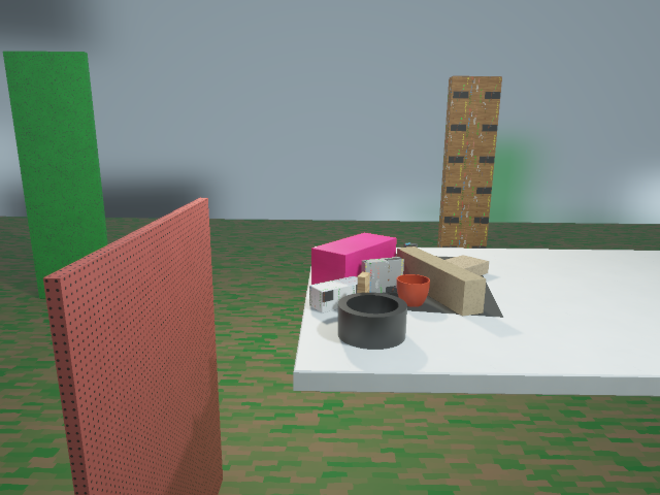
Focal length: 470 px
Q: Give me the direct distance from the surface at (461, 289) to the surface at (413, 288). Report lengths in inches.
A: 3
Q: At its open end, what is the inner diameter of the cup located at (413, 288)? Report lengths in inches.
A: 2
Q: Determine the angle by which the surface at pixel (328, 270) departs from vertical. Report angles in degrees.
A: 0
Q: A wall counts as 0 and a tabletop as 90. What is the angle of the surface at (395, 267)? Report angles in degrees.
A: 0
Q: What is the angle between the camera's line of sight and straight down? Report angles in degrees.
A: 76
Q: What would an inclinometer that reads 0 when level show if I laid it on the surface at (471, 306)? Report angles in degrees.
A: 90
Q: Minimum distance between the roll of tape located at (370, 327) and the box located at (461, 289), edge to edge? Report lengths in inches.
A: 5
